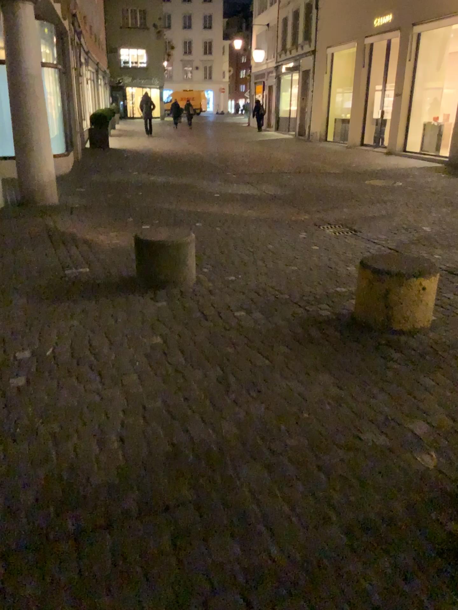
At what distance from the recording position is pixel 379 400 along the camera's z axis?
8.09ft

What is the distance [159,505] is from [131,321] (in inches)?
67.9

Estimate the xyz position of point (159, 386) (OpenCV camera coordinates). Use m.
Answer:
(-0.35, 0.44, 2.57)

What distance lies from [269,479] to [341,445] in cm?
37

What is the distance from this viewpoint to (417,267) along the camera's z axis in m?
3.27

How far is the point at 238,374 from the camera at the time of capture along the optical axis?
2695 millimetres

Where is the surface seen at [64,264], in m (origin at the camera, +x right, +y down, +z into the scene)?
(-1.49, -0.31, 4.61)

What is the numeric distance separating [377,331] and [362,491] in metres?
1.58

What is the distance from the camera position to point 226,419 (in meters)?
2.28

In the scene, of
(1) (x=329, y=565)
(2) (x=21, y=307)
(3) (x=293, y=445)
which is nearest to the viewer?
(1) (x=329, y=565)

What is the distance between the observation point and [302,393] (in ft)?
8.24

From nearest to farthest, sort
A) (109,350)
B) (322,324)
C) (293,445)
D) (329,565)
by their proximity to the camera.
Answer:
(329,565), (293,445), (109,350), (322,324)

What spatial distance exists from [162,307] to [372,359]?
1499 millimetres

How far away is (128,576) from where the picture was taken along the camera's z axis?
150 centimetres

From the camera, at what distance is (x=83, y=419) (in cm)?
229

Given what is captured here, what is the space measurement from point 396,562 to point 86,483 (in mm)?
1100

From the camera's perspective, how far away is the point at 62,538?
164 centimetres

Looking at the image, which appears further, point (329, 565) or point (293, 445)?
point (293, 445)

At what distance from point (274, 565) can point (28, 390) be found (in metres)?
1.55

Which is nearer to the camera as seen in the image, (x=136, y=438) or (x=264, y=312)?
(x=136, y=438)

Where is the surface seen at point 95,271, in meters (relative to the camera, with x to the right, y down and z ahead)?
(-1.15, -0.23, 4.41)

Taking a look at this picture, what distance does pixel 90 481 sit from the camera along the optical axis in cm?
190
